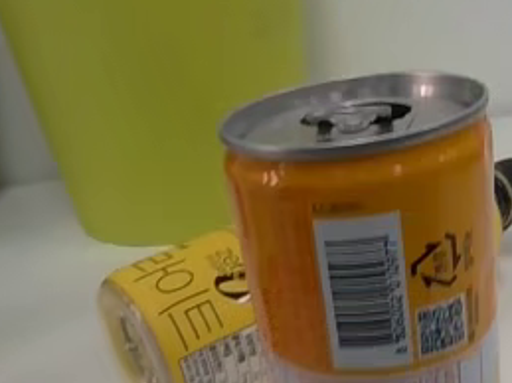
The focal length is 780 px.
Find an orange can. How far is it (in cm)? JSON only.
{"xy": [368, 241], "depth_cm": 13.4}
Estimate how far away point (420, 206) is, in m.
0.133
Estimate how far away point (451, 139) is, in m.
0.132
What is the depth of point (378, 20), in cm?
56.8
